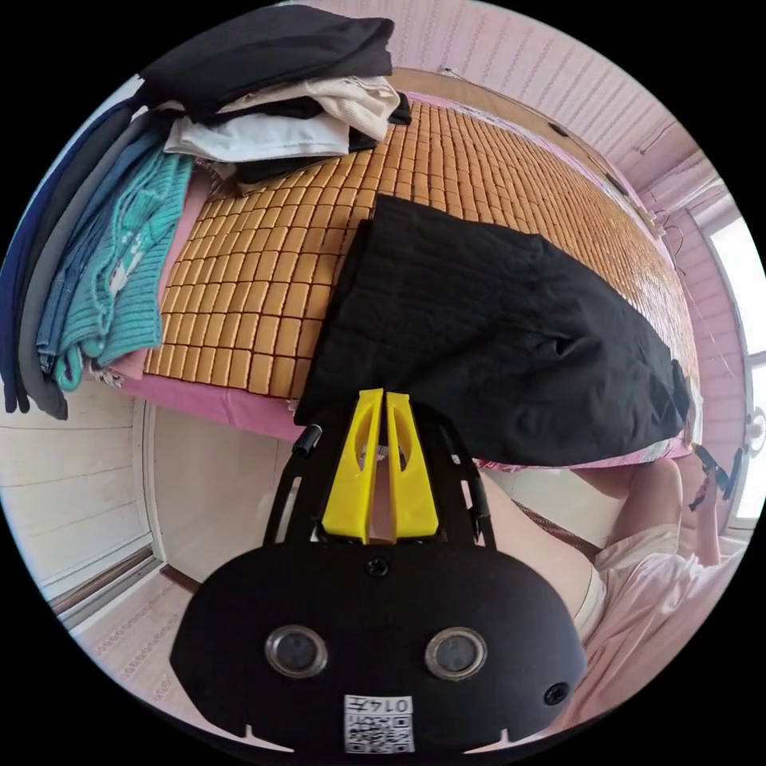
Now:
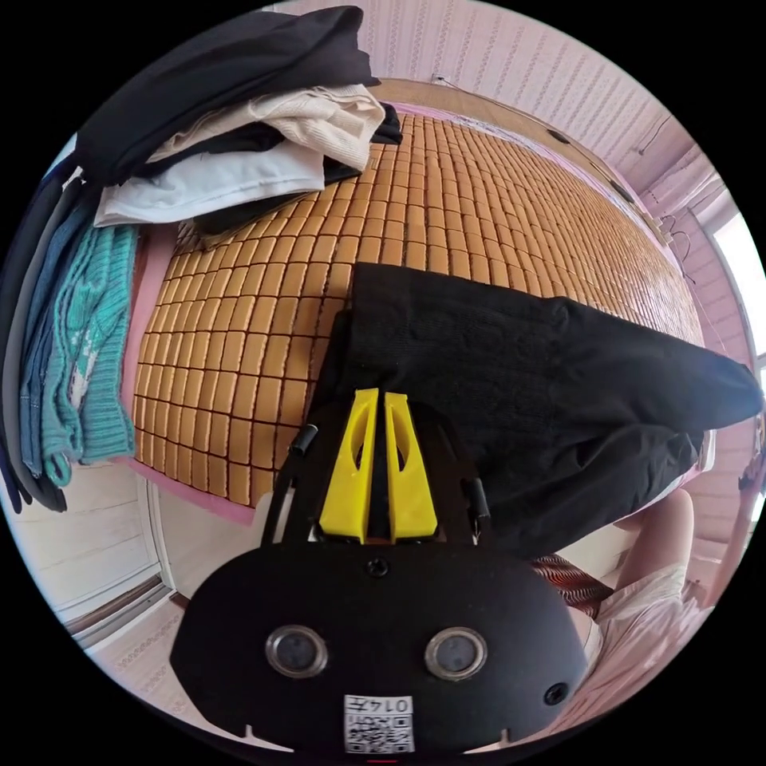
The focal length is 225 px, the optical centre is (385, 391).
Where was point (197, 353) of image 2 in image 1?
[231, 270]
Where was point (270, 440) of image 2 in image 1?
[296, 331]
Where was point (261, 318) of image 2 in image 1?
[293, 242]
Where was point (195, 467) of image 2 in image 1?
[217, 364]
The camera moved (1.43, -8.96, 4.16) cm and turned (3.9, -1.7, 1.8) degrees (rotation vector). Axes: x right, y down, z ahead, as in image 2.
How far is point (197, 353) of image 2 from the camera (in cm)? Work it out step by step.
Same point in image 1: (231, 270)
Lens distortion: too large to triangulate
Depth by eye: about 19.4 cm
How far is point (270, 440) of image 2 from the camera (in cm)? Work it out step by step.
Same point in image 1: (296, 331)
Lens distortion: too large to triangulate
Depth by eye: about 18.3 cm
